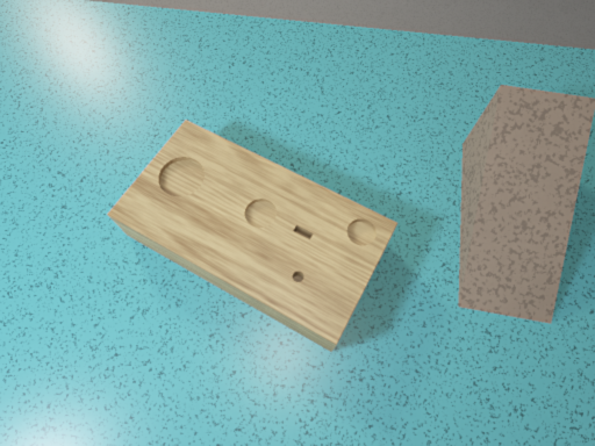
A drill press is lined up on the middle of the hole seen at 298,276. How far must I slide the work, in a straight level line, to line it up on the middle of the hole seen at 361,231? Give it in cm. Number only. 5.9
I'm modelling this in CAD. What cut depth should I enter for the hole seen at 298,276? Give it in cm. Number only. 1.1
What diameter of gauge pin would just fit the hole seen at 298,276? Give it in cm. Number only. 0.8
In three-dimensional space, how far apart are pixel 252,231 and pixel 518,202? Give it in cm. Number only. 20.8
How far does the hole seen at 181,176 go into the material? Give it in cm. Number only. 0.5
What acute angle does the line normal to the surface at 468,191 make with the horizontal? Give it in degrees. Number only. 0
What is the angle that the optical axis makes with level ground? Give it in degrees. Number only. 66
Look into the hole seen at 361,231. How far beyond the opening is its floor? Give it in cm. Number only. 0.6
